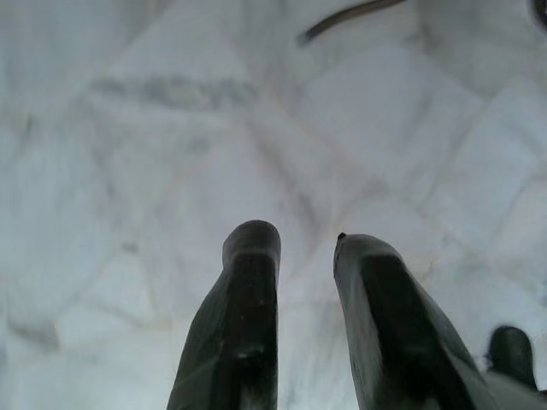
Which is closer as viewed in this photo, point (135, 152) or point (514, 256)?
point (514, 256)

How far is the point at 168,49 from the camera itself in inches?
34.09

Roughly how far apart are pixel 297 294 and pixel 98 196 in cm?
50.4

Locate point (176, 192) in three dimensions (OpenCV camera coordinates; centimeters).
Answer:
(-22.2, -2.7, 77.3)

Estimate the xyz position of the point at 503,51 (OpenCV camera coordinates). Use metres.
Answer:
(0.562, -0.380, 0.862)

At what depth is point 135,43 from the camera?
0.875 m

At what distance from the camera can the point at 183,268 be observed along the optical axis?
0.737 m

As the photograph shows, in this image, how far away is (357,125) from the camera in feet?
2.598

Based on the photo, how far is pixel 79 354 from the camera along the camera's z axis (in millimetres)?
740

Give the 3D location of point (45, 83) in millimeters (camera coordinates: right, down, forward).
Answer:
(-582, -307, 874)

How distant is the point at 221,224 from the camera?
29.20 inches

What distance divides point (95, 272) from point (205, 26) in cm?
64.6

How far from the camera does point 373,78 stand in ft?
2.767

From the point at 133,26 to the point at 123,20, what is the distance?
37 mm

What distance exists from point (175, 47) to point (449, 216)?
750 mm

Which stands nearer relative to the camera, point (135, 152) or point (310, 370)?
point (310, 370)

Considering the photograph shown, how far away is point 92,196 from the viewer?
0.804 m

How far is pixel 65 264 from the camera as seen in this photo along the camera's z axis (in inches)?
31.01

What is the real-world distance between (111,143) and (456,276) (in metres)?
0.816

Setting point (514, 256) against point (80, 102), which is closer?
point (514, 256)

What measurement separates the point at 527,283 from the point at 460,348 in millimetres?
765
